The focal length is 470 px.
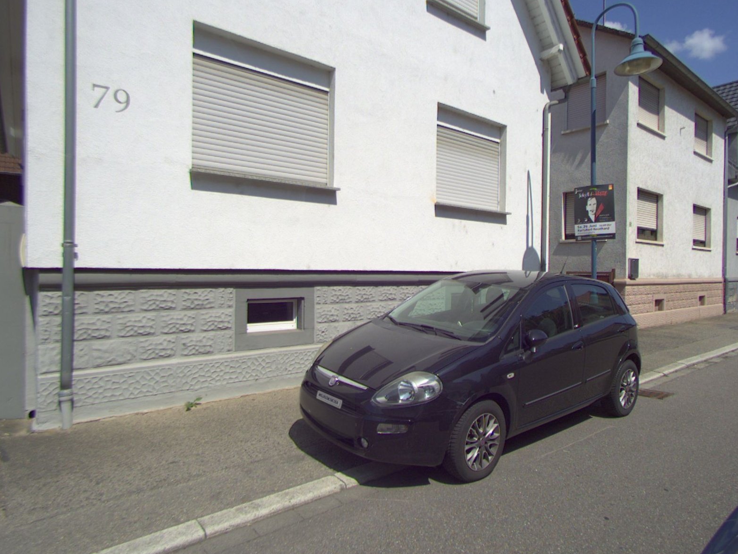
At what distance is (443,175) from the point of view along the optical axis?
7.30 m

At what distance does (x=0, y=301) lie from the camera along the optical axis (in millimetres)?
4253

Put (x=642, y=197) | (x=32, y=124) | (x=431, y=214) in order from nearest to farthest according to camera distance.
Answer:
(x=32, y=124)
(x=431, y=214)
(x=642, y=197)

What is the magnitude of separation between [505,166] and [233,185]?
496cm

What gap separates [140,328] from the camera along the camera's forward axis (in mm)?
4662

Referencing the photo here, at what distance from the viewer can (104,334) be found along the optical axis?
4.46m

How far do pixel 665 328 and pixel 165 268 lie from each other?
11683 millimetres

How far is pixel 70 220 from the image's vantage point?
412 cm

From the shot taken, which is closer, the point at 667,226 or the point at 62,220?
the point at 62,220

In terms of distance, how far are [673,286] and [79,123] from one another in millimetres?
14360

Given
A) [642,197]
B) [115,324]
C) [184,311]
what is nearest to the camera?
[115,324]

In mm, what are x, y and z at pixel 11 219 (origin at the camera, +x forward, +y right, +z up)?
(4281, -3207, 498)

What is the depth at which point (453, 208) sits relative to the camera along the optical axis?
23.8ft

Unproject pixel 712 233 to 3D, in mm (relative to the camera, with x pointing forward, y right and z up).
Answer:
(15495, 11550, 1391)

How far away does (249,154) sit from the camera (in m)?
5.35

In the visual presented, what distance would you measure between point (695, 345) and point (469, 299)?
6622 mm

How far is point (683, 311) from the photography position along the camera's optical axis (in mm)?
13495

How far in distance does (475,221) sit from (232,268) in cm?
411

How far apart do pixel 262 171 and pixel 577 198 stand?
4.97m

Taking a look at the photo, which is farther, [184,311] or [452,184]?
[452,184]

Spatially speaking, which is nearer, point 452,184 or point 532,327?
point 532,327

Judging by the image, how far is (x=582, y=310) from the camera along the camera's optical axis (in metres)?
4.46

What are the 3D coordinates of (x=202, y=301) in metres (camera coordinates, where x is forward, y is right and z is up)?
(5.00, -1.75, -0.25)
